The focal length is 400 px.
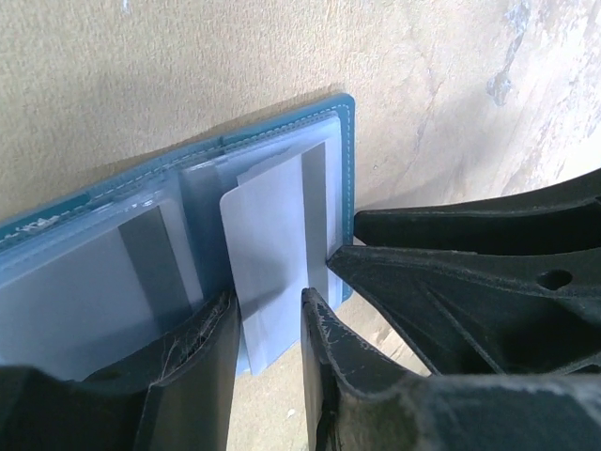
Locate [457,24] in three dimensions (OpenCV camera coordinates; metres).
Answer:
(0.075, -0.096, 0.195)

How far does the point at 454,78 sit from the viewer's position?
210 millimetres

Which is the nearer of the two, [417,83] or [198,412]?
[198,412]

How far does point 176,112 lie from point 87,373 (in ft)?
0.278

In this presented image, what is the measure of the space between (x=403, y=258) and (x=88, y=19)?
0.123m

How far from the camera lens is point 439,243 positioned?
17.7cm

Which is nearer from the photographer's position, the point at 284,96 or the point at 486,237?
the point at 284,96

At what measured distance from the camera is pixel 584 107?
15.12 inches

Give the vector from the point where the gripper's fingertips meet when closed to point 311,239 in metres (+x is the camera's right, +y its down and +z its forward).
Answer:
(0.016, -0.021, 0.022)

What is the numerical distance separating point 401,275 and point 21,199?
12.5cm

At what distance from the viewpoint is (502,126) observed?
27.2 centimetres

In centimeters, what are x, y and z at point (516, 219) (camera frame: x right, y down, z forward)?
(8.4, -0.2, 15.8)

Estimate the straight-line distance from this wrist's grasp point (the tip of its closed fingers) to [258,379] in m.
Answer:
0.063

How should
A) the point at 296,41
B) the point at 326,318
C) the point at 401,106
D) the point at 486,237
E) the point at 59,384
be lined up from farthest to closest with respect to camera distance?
the point at 401,106
the point at 486,237
the point at 296,41
the point at 326,318
the point at 59,384

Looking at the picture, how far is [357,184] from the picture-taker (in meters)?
0.186

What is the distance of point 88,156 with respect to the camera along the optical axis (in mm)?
103

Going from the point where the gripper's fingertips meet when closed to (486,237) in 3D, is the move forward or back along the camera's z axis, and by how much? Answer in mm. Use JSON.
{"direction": "forward", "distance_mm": 19}

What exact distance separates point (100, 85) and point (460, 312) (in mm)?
139

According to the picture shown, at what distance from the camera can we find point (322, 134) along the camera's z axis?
15.5cm

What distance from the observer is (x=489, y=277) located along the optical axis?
0.443ft

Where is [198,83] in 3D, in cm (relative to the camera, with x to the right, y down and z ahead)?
(-3.0, -4.1, 11.7)

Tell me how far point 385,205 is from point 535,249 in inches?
2.82

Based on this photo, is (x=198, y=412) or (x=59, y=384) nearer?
(x=59, y=384)

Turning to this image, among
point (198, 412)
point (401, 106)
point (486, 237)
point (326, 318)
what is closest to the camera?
point (198, 412)

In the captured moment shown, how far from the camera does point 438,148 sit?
22.4cm

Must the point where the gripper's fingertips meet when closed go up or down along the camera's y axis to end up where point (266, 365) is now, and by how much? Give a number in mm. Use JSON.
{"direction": "down", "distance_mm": 36}
